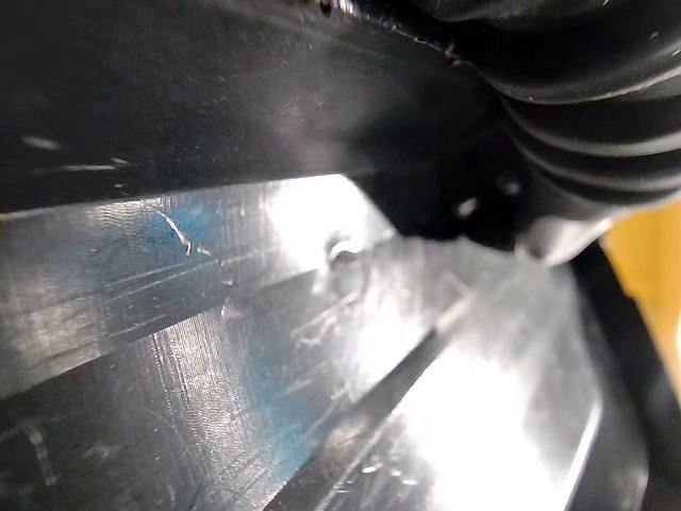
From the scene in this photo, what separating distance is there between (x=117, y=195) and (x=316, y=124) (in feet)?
0.153

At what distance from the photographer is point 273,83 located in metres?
0.061

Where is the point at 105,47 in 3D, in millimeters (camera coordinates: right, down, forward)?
(-27, -24, 35)

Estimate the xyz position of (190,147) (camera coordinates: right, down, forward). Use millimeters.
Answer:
(-33, -24, 67)

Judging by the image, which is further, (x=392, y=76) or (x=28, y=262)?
(x=392, y=76)

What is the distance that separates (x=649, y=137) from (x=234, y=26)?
74mm

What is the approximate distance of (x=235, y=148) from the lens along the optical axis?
75 mm

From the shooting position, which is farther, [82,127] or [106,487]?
[106,487]

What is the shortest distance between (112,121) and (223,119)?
0.021 m

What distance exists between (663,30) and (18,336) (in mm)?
124

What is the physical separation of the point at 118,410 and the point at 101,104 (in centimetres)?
5.3

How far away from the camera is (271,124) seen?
0.236ft

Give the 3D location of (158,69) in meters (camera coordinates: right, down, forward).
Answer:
(-0.027, -0.028, 0.046)

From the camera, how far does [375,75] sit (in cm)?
7.3

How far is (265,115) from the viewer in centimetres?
6.8

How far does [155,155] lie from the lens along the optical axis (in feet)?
0.211

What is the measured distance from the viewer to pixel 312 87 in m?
0.068

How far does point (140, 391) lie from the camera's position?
0.206 ft

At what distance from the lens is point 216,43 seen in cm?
5.2

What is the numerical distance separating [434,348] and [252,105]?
0.101 m

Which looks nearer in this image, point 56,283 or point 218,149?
point 56,283
